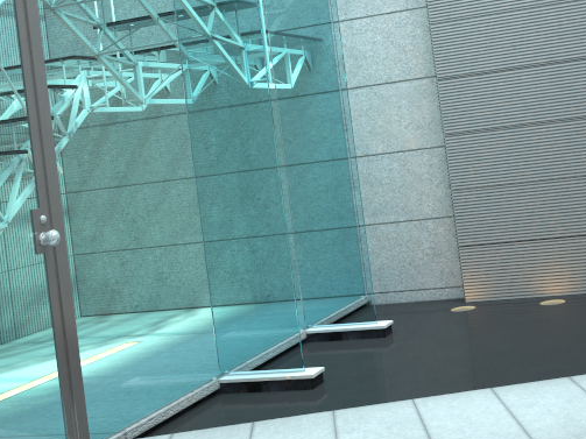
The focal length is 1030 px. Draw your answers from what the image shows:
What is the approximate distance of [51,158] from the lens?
11.3 feet

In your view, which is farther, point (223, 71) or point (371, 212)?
point (371, 212)

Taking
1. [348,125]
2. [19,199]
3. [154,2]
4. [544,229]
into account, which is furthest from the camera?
[544,229]

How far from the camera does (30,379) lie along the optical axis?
3.28m

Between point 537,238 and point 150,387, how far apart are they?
2.49 meters

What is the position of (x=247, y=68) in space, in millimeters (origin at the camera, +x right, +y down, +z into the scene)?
(-185, -616, 4189)

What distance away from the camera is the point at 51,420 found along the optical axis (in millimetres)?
3362

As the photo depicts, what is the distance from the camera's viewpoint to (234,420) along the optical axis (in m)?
3.86

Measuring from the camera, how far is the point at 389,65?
19.4ft

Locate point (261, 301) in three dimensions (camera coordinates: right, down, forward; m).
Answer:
(-0.13, 0.33, 4.27)

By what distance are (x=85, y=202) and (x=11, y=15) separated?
0.68 meters

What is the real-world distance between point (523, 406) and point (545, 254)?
7.78 feet

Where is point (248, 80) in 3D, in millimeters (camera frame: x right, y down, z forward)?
(-180, -564, 4192)

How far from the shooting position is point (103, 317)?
12.0 feet

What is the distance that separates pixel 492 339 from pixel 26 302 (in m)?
2.20

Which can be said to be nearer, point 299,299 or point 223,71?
point 223,71

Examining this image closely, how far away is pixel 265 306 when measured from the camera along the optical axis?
4.27 meters

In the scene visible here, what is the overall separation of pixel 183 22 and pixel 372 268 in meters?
2.31

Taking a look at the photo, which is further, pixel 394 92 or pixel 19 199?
pixel 394 92

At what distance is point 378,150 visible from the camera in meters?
5.99

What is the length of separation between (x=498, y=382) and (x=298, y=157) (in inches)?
69.1

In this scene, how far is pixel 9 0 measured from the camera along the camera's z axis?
3317 mm

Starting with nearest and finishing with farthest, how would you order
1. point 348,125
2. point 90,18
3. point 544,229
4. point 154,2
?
point 90,18 → point 154,2 → point 348,125 → point 544,229
